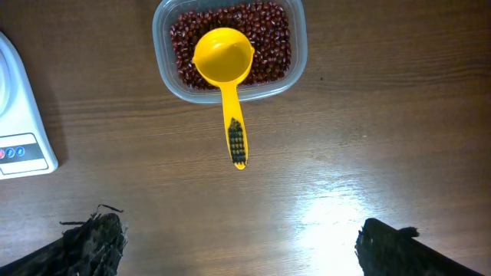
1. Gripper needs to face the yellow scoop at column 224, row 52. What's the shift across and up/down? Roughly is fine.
left: 2 centimeters; up: 4 centimeters
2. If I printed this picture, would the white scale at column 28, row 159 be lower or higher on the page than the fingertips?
higher
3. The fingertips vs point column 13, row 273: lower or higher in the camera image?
higher
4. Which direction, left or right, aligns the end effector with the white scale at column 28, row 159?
left
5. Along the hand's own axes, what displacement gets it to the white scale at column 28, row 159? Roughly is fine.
left: 30 centimeters; down: 10 centimeters; forward: 23 centimeters
